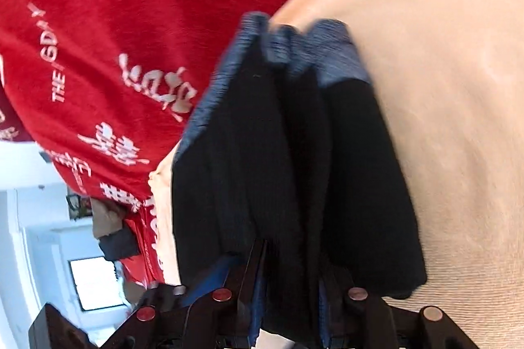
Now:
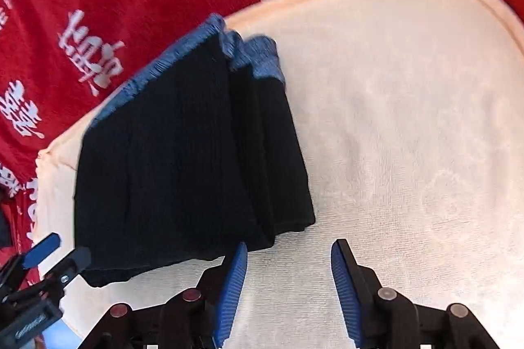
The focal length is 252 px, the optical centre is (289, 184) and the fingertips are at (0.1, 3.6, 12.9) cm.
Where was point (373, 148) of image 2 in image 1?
[506, 165]
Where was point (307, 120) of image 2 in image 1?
[412, 127]
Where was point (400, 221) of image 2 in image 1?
out of view
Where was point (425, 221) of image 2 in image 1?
out of view
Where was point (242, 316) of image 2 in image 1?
out of view
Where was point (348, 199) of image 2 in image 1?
[472, 246]
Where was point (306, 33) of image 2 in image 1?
[383, 0]
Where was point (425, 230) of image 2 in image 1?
out of view
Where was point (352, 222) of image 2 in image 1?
[475, 277]
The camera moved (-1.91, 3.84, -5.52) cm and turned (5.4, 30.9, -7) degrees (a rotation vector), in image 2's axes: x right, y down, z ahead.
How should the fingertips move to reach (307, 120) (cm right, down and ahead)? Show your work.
In image 1: (412, 127)
Lens distortion: large, but it has little effect on this depth
With the camera's turn undone = (412, 127) rotated by (-5.4, -30.9, 7) degrees = (271, 162)
Shift in y = 162 − 120 = 42 px
Pixels from centre = 162 − 184 = -22 px
Depth = (focal length × move down − pixels from centre × move ahead) / shift = (252 × 3.84 − (-22) × (-5.52)) / 42 = (967.68 − 121.44) / 42 = 846.24 / 42 = 20.1 cm
Right of the camera = (x − centre x) × depth / focal length = (307 − 289) × 20.1 / 252 = 1.4 cm
Down from the camera = (y − centre y) × depth / focal length = (120 − 184) × 20.1 / 252 = -5.1 cm
From the fingertips = (right, down, depth) − fingertips = (1.4, -5.1, 20.1) − (0.1, 3.6, 12.9) = (1.3, -8.7, 7.2) cm
Between the fingers? no
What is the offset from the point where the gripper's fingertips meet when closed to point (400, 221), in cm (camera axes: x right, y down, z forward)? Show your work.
In image 1: out of view, so can't triangulate
Depth ≈ 16.7 cm
Right of the camera ≈ 8.0 cm
Down from the camera ≈ 2.7 cm
From the fingertips = (right, down, depth) − fingertips = (8.0, 2.7, 16.7) − (0.1, 3.6, 12.9) = (7.9, -0.9, 3.8) cm
Between the fingers? no
